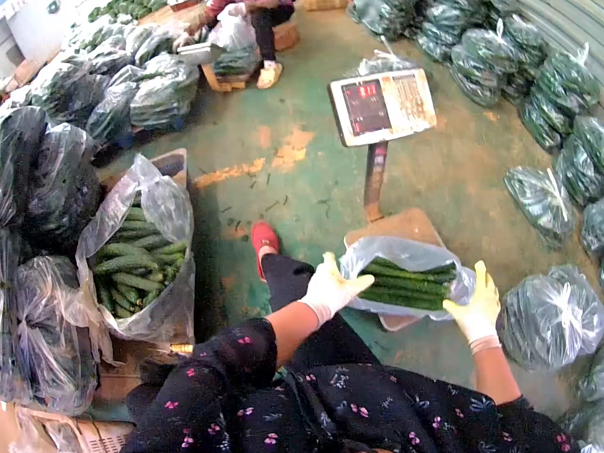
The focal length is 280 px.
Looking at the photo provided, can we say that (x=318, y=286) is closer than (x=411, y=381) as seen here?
No

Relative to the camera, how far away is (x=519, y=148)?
1.055 meters

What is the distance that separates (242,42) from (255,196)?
0.939 m

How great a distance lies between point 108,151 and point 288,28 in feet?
4.531

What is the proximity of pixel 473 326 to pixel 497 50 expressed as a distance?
4.414 ft

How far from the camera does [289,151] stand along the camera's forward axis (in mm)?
1197

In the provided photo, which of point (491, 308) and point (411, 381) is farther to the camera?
point (491, 308)

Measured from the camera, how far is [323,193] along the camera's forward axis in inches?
42.04

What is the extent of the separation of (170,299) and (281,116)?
101.1 centimetres

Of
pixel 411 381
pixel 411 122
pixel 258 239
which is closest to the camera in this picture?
pixel 411 381

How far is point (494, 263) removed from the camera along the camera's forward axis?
844 millimetres

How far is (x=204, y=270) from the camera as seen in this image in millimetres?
1007

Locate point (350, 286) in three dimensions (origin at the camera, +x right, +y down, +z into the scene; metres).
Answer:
(0.085, 0.106, 0.482)

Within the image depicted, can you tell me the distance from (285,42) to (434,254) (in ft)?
5.235

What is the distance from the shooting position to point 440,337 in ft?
2.587

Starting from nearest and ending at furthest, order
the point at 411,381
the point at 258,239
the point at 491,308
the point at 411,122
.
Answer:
the point at 411,381
the point at 491,308
the point at 411,122
the point at 258,239

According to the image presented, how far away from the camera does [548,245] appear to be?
0.811 metres

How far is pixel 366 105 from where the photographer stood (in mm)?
551

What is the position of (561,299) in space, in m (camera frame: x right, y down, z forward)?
(0.781, 0.245, 0.546)

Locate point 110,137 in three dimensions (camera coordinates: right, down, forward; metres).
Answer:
(-1.051, -0.452, 1.187)

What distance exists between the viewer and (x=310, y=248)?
37.77 inches

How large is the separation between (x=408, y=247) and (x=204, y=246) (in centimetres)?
74.9

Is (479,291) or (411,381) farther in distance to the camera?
(479,291)
